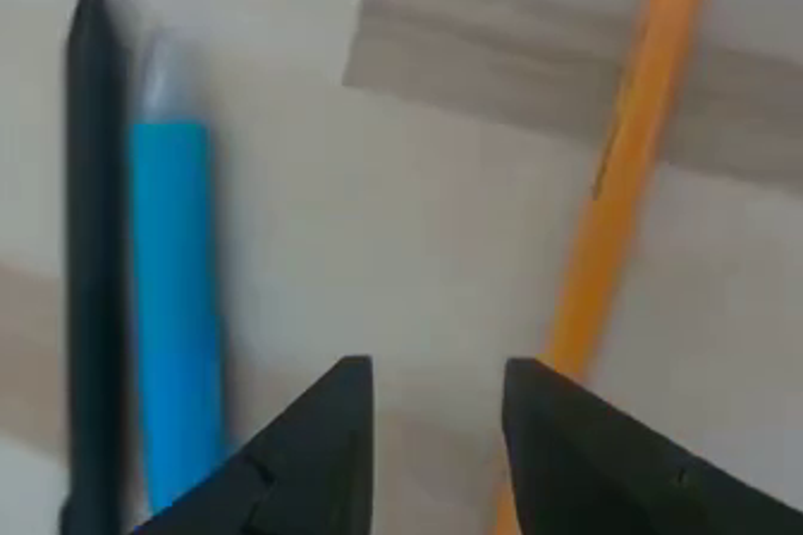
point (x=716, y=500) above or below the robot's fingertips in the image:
below
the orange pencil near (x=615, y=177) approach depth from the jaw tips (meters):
0.025
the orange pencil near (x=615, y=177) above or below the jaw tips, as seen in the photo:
above
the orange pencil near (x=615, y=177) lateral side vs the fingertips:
right
